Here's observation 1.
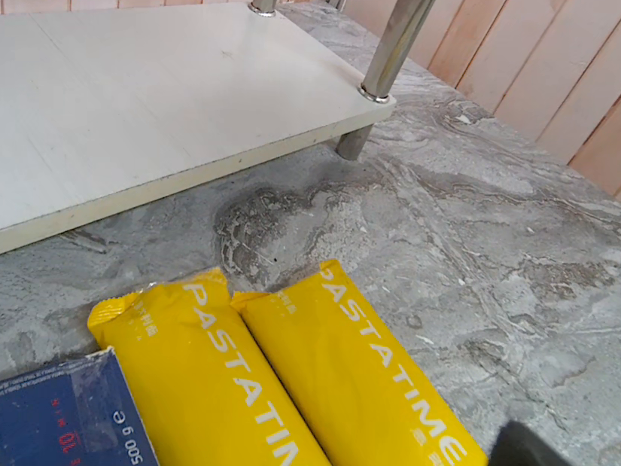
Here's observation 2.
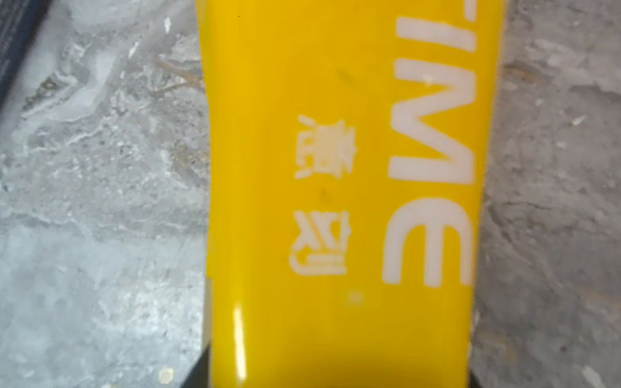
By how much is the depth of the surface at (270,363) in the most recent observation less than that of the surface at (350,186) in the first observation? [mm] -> 408 millimeters
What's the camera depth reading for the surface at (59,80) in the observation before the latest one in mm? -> 315 millimeters
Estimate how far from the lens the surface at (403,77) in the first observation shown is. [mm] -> 708 millimeters
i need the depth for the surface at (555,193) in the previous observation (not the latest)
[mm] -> 617 millimeters
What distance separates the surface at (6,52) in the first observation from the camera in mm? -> 313 millimeters
